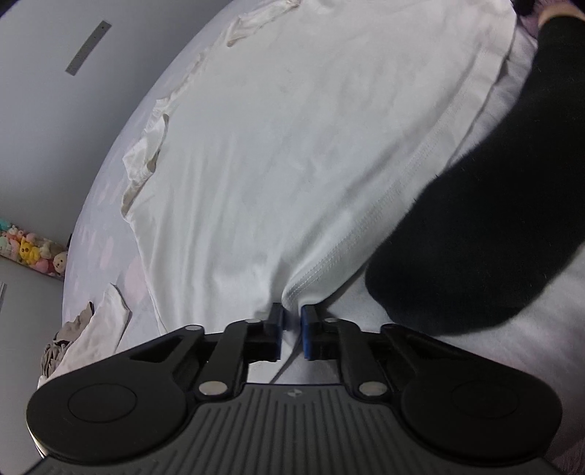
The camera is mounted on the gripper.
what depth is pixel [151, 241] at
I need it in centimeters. 27.1 centimeters
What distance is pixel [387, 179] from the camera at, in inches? 5.1 inches
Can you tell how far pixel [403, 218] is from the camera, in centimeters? 12.0 centimeters
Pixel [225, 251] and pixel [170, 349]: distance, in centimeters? 11.4 centimeters
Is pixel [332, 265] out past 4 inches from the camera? Yes
